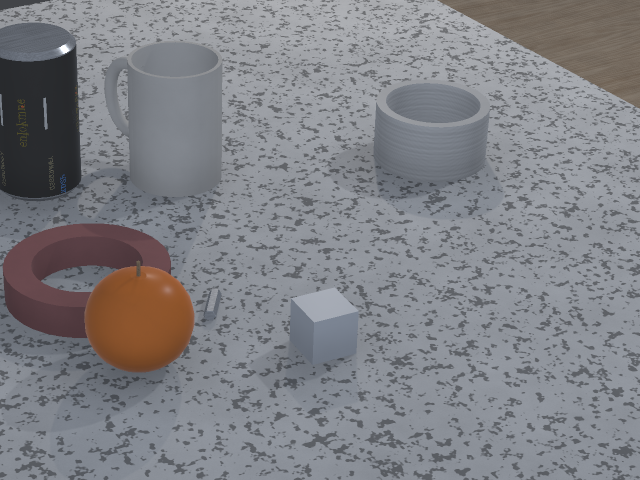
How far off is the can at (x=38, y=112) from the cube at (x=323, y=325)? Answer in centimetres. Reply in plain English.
Just about 29.9 cm.
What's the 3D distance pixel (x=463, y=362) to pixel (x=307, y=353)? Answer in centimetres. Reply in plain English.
Best guess: 10.3 cm.
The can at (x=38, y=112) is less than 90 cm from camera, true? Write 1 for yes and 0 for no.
0
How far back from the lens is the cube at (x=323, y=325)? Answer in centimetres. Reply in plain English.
It's about 107.6 cm away.
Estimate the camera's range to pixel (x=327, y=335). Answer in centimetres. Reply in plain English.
About 108.1 cm.
